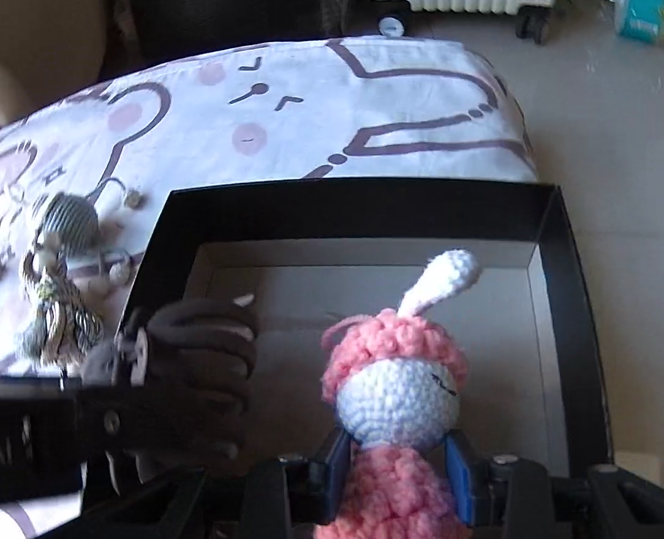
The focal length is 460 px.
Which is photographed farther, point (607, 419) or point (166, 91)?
point (166, 91)

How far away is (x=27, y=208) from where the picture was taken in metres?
0.375

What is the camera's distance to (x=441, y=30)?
77.6 centimetres

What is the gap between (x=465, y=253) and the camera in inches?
5.22

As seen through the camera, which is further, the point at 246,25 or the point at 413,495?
the point at 246,25

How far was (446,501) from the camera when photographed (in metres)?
0.105

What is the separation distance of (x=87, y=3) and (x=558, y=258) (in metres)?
0.964

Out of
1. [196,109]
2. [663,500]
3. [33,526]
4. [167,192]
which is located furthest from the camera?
[196,109]

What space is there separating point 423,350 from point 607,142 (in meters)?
0.594

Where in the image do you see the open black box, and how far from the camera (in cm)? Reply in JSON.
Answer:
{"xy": [568, 294], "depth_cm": 17.7}

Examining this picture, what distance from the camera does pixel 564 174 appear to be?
1.730ft

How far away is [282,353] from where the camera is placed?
9.31 inches

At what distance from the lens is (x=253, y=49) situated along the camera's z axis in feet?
1.429

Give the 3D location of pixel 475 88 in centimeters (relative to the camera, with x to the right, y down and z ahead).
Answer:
(11.9, -16.2, 36.4)

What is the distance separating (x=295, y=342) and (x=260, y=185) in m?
0.084

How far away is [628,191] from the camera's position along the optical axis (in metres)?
0.499

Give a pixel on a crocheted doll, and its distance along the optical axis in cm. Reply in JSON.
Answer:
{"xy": [399, 392], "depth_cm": 12.6}

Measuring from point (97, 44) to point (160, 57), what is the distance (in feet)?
0.584

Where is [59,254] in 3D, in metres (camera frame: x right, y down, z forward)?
(-0.188, -0.016, 0.273)
